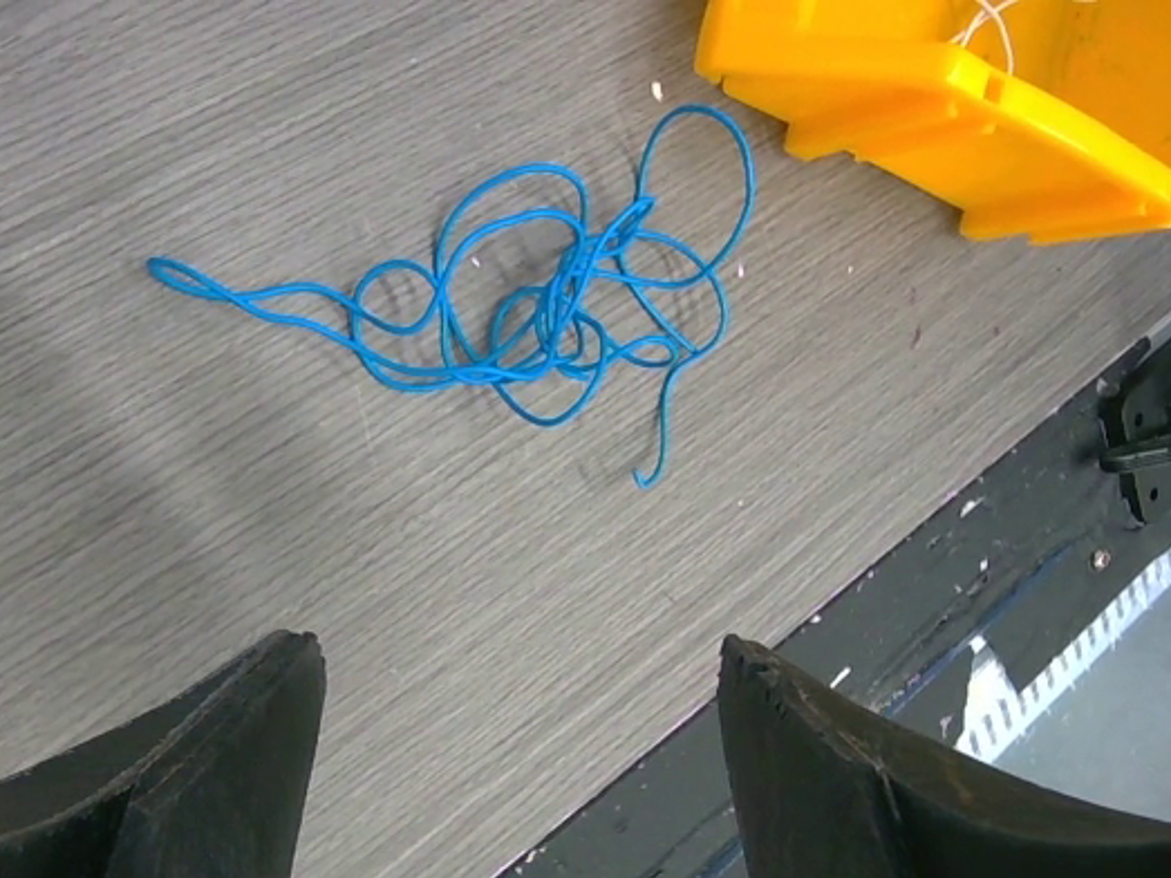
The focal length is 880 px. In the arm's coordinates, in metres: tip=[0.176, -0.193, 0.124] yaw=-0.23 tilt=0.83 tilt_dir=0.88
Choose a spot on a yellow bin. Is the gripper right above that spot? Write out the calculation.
Yellow bin: at (1140, 124)
Spot straight below the gripper: (348, 554)
Error right in the image ≈ 0.267 m
Error up in the image ≈ 0.137 m
Image right, in the arm's axes = (cos(yaw), sin(yaw)) = (cos(-0.23), sin(-0.23)) = (0.974, -0.228)
Image up, in the arm's axes = (-sin(yaw), cos(yaw)) = (0.228, 0.974)
Move = error right × image right + error up × image up = 0.267 × (0.974, -0.228) + 0.137 × (0.228, 0.974) = (0.291, 0.073) m
Target = tip + move = (0.176, -0.193) + (0.291, 0.073) = (0.467, -0.120) m
Length of the move = √(0.291² + 0.073²) = 0.300 m
Lined up (within 0.02 m)? 0.300 ≥ 0.02, so no
